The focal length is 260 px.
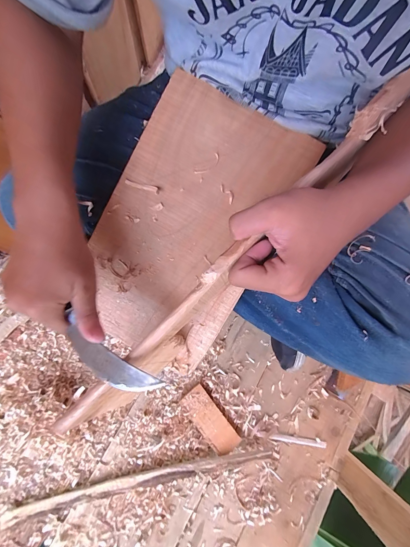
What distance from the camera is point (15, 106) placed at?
23.2 centimetres

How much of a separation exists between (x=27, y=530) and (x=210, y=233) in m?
0.56

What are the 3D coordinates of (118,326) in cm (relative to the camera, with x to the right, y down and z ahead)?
(-11.1, 6.8, 34.1)

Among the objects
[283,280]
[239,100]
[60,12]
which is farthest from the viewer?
[239,100]

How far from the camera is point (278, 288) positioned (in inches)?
7.79

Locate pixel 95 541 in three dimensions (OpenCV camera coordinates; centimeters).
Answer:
(-17.7, 43.0, 42.7)

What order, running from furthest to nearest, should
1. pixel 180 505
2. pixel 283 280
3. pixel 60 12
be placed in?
pixel 180 505 > pixel 60 12 > pixel 283 280

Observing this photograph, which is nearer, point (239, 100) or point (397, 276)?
point (397, 276)

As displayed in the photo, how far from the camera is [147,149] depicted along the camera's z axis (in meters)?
0.32

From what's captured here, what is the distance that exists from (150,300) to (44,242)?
0.456 ft

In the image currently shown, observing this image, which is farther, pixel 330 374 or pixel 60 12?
pixel 330 374

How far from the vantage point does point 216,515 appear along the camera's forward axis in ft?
1.45

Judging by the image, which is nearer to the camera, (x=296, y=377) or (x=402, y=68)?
(x=402, y=68)

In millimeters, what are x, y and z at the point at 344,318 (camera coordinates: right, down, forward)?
(139, 45, 265)

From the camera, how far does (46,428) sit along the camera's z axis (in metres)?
0.42

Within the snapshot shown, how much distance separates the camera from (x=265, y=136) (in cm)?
31.0

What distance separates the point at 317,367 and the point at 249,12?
0.51 metres

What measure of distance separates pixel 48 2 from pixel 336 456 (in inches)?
27.32

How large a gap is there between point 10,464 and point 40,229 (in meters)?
0.46

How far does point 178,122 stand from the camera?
1.047 feet

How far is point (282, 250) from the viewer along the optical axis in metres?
0.20

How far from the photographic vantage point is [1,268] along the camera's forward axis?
480mm

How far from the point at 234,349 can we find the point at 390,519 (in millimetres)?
295
